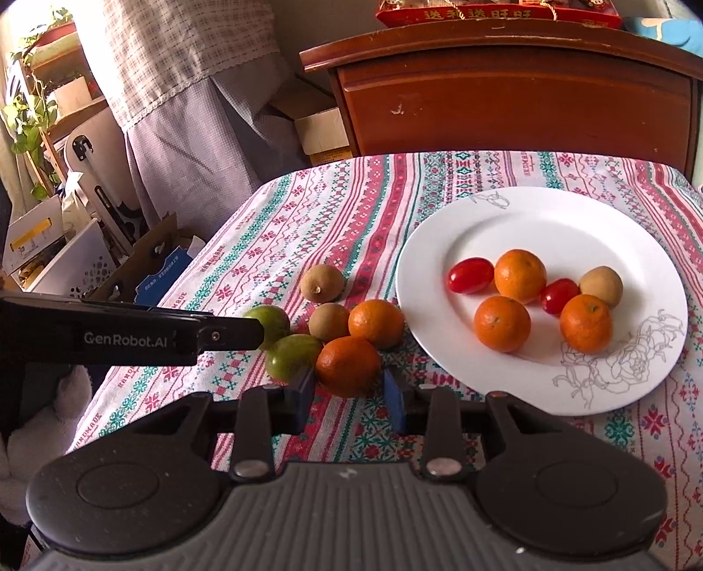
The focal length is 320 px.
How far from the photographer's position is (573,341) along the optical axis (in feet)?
0.445

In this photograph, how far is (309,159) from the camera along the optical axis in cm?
57.9

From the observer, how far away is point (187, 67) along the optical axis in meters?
0.401

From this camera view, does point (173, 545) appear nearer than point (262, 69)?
Yes

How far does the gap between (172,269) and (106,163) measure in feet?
1.278

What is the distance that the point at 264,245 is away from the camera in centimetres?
32.1

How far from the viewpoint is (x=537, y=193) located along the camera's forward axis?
23.9 cm

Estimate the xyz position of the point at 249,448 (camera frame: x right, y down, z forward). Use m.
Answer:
(-0.021, 0.033, 0.063)

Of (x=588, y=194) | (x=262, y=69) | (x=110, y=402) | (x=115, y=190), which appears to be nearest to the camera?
(x=110, y=402)

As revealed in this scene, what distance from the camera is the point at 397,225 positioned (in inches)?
10.90

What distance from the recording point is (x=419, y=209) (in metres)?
0.288

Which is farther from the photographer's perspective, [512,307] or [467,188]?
[467,188]

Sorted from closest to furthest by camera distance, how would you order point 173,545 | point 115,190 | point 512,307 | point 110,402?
point 173,545 < point 512,307 < point 110,402 < point 115,190

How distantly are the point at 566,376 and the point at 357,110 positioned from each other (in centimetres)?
35.3

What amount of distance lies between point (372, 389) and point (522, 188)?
0.216 metres

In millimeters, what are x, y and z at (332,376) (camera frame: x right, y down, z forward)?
(-7, 40, 159)

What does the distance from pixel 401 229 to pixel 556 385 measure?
0.587 ft

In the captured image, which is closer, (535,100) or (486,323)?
(486,323)

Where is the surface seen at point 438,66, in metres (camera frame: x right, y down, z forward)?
(0.097, -0.243, 0.276)

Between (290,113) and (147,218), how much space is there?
0.380 metres

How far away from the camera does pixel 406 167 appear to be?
34.0cm

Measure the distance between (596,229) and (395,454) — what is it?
224mm

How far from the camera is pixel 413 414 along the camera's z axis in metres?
0.093
